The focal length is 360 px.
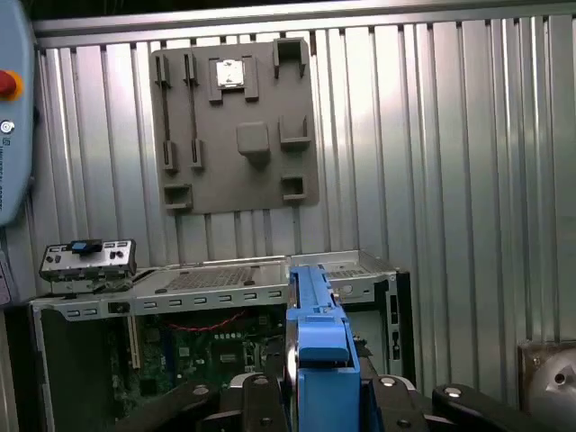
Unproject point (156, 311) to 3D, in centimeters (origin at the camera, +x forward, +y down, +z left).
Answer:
(31.1, 8.0, 11.6)

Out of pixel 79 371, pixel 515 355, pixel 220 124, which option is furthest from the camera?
pixel 515 355

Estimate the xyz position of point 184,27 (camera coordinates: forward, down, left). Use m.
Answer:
(0.464, -0.254, 0.137)

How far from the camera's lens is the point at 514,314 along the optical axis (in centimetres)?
49.8

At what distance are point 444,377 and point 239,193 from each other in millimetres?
386

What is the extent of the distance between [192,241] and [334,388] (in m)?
0.39

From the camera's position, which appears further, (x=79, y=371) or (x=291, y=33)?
(x=291, y=33)

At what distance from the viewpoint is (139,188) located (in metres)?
0.48

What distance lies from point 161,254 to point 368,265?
0.896ft

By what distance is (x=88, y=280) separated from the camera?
356 mm

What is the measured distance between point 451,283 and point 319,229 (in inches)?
7.82

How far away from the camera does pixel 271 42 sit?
18.24 inches

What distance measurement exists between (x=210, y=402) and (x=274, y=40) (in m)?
0.44

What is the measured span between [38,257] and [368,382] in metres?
0.51

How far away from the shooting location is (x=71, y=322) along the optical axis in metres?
0.38

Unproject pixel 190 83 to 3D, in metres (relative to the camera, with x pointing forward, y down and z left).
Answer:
(0.453, -0.175, 0.125)

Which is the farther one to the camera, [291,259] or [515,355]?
[515,355]

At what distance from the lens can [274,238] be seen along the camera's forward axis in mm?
483

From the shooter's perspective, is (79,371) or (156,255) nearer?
(79,371)

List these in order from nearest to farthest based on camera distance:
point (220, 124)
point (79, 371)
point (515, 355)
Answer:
point (79, 371)
point (220, 124)
point (515, 355)

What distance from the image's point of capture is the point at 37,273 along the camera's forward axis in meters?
0.48

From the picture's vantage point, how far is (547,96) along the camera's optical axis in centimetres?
48.3

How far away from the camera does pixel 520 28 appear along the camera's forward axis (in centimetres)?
47.6
